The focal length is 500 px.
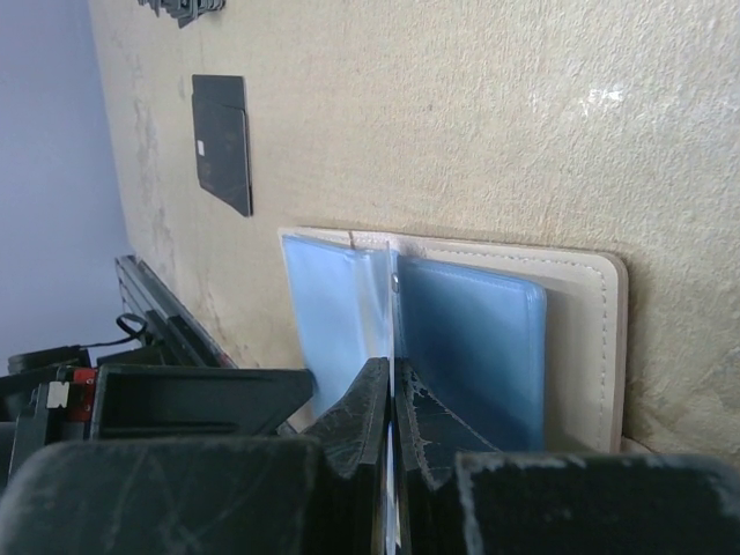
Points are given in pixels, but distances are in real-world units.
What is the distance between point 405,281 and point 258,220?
0.133 meters

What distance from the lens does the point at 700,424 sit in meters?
0.092

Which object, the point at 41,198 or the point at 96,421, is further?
the point at 41,198

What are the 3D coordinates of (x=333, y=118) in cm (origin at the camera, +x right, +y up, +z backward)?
(-1.3, 5.8, -18.5)

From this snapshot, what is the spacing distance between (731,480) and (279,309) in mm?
244

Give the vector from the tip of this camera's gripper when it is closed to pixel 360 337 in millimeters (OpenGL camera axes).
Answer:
(-10, 7, -33)

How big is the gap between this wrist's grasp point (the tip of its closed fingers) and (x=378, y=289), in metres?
0.030

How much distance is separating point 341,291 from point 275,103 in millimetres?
95

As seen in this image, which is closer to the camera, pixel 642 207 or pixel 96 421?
pixel 642 207

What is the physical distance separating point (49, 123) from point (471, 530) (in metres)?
0.753

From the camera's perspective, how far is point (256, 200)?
0.864 feet

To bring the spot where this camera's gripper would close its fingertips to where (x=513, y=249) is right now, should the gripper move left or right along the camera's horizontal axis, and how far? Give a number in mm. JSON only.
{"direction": "right", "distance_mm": 29}

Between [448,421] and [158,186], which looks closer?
[448,421]

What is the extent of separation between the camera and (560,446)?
122 mm

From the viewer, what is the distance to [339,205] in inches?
7.60

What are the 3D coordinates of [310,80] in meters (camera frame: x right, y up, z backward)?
(-0.023, 0.075, -0.194)

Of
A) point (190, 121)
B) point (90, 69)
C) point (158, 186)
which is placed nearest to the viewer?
point (190, 121)

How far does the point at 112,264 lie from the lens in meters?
0.717

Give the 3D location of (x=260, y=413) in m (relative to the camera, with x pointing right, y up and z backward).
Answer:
(-0.045, -0.056, -0.209)

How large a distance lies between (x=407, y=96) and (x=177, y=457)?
0.134 m

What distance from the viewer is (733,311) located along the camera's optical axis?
0.275 ft

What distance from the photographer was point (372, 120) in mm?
165

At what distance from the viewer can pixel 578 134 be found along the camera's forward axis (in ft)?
0.340

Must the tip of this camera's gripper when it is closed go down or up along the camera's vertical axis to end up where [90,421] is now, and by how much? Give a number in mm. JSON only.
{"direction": "down", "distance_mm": 25}

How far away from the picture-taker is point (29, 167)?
635 mm

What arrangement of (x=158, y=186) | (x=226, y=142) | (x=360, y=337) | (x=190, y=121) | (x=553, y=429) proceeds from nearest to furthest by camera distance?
(x=553, y=429)
(x=360, y=337)
(x=226, y=142)
(x=190, y=121)
(x=158, y=186)

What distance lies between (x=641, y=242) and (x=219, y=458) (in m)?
0.091
